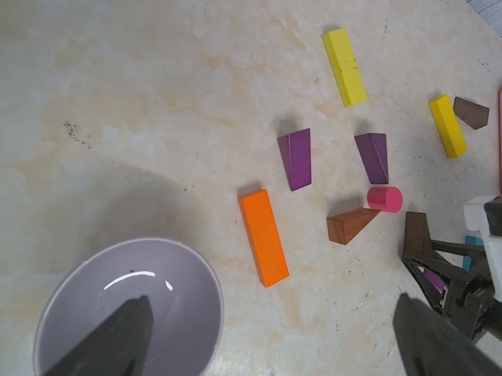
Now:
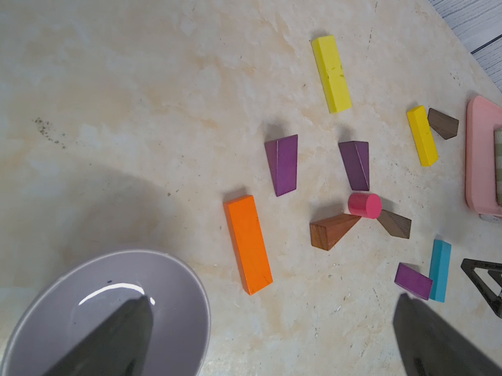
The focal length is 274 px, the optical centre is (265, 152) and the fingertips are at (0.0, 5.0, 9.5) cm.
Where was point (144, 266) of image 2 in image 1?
[160, 255]
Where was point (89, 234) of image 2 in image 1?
[113, 226]
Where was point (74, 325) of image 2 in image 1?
[100, 310]
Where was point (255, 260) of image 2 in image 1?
[271, 253]
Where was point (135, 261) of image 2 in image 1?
[152, 250]
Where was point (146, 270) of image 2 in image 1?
[163, 259]
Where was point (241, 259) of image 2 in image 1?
[256, 253]
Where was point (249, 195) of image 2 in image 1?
[264, 190]
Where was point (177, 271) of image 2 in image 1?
[193, 261]
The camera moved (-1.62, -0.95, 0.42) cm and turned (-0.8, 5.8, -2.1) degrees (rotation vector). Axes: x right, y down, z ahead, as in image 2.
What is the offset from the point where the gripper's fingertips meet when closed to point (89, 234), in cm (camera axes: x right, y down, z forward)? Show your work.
Same point in image 1: (113, 226)
Lens distortion: small
Without the rotation = (113, 226) rotated by (0.8, -5.8, 2.1) degrees = (72, 220)
Disparity in x = 72 - 89 = -17 px
Pixels from centre = 72 - 265 = -193 px
Depth = (focal length × move right - pixels from centre × move ahead) / disparity = (274 × (-1.62) - (-193) × 0.42) / (-17) = (-443.88 - (-81.06)) / (-17) = -362.82 / (-17) = 21.3 cm
Right of the camera ≈ -13.7 cm
Down from the camera ≈ 6.0 cm
Offset = (right, down, depth) - fingertips = (-13.7, 6.0, 21.3) - (0.0, 5.0, 9.5) = (-13.7, 1.0, 11.8) cm
Between the fingers? no
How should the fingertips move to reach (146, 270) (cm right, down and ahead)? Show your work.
Same point in image 1: (163, 259)
Lens distortion: small
Without the rotation = (163, 259) rotated by (0.8, -5.8, 2.1) degrees = (127, 255)
Disparity in x = 127 - 146 = -19 px
Pixels from centre = 127 - 265 = -138 px
Depth = (focal length × move right - pixels from centre × move ahead) / disparity = (274 × (-1.62) - (-138) × 0.42) / (-19) = (-443.88 - (-57.96)) / (-19) = -385.92 / (-19) = 20.3 cm
Right of the camera ≈ -8.9 cm
Down from the camera ≈ 8.2 cm
Offset = (right, down, depth) - fingertips = (-8.9, 8.2, 20.3) - (0.0, 5.0, 9.5) = (-8.9, 3.2, 10.8) cm
Between the fingers? no
